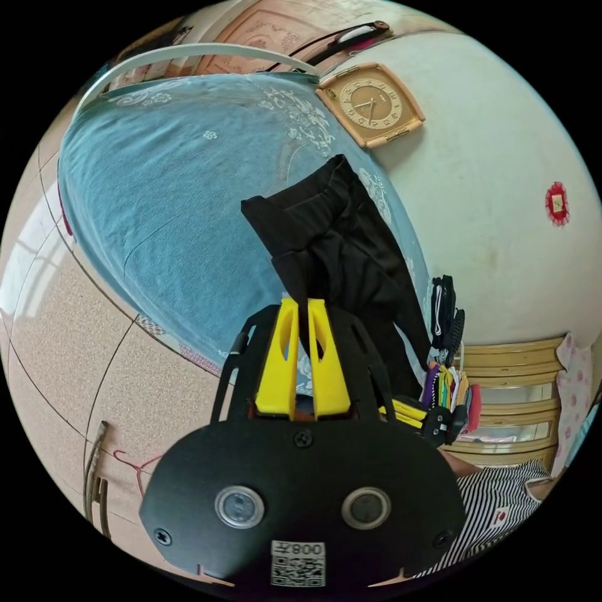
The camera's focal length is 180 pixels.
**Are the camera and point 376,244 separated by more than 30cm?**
yes

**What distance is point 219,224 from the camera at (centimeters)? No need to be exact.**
It's about 20cm away.

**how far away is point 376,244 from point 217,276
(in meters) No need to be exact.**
Estimated: 0.45m.

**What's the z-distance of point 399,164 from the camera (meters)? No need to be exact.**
Estimated at 0.66m.

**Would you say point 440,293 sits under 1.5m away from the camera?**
yes

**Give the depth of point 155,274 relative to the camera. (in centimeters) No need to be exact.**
That's 16cm.

